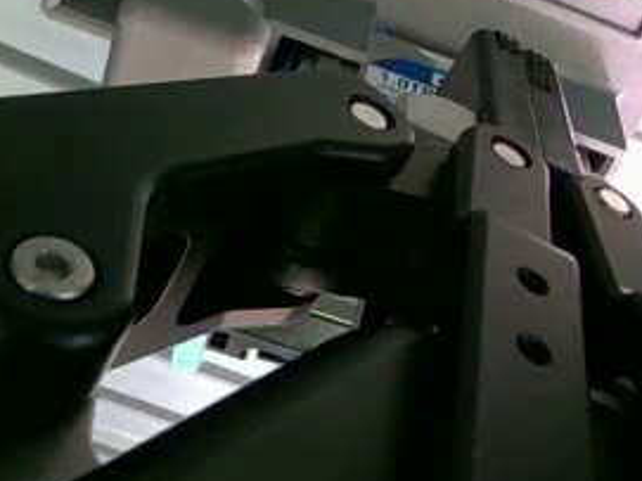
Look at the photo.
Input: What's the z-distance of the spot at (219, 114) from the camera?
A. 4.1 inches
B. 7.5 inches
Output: A. 4.1 inches
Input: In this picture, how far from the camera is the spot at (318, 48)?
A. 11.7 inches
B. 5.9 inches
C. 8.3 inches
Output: A. 11.7 inches
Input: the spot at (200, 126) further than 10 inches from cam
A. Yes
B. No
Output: B. No
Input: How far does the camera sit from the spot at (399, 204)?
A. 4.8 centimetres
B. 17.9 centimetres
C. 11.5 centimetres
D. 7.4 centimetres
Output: C. 11.5 centimetres
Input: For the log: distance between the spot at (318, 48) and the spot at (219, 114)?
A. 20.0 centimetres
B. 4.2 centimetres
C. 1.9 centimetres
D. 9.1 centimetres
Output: A. 20.0 centimetres
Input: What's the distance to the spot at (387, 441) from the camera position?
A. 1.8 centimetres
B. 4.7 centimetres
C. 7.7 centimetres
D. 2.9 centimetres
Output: C. 7.7 centimetres
